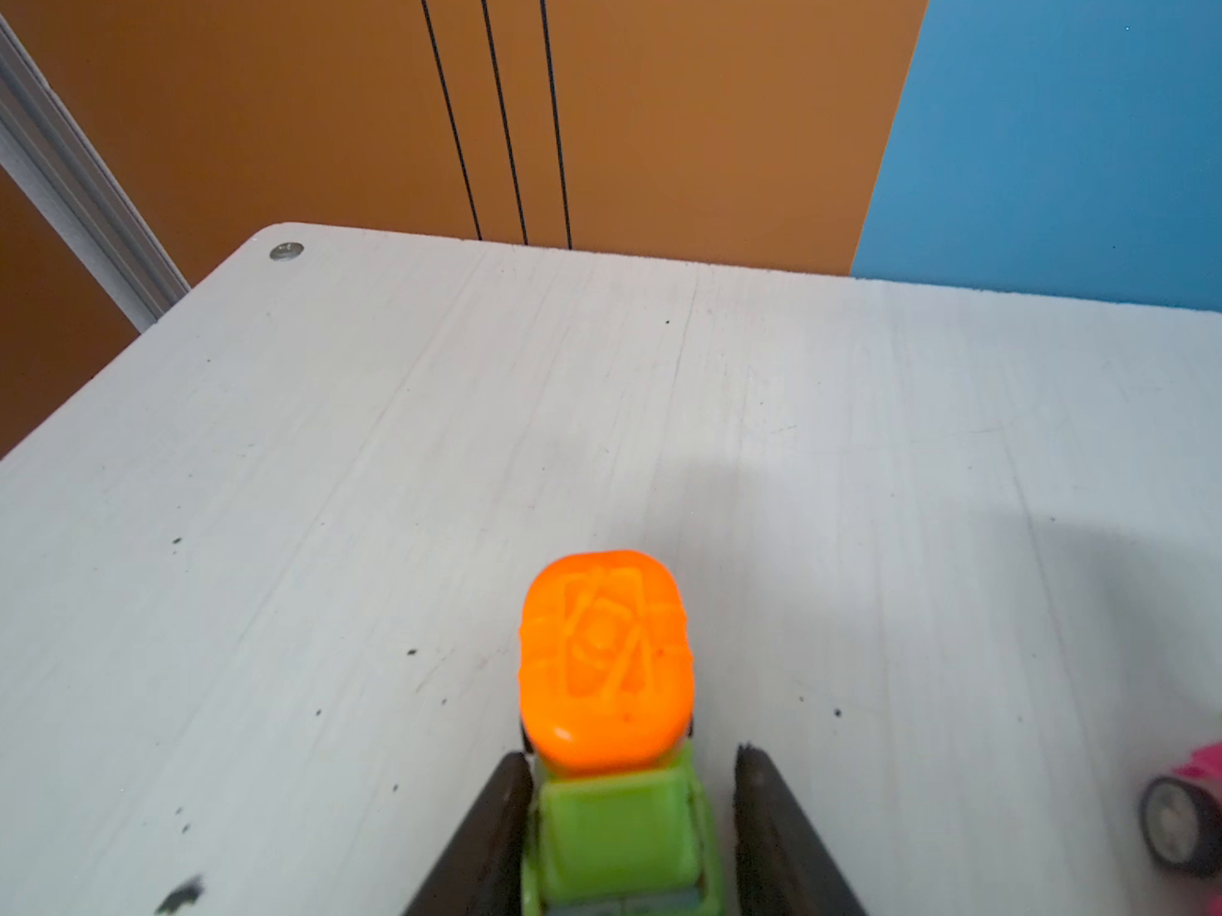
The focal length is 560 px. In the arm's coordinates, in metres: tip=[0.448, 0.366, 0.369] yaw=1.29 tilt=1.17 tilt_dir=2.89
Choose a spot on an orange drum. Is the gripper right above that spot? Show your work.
Orange drum: at (604, 665)
Where the gripper would land: (626, 780)
Gap right in the picture: about -0.002 m
Gap up in the picture: about 0.007 m
Picture right, in the arm's axes = (cos(yaw), sin(yaw)) = (cos(1.29), sin(1.29)) = (0.277, 0.961)
Picture up, in the arm's axes = (-sin(yaw), cos(yaw)) = (-0.961, 0.277)
Move = gap right * picture right + gap up * picture up = -0.002 * (0.277, 0.961) + 0.007 * (-0.961, 0.277) = (-0.007, 0.000) m
Target = tip + move = (0.448, 0.366) + (-0.007, 0.000) = (0.441, 0.366) m
Distance to move = sqrt((-0.007)^2 + 0.000^2) = 0.007 m
Lined up (within 0.02 m)? 0.007 < 0.02, so yes
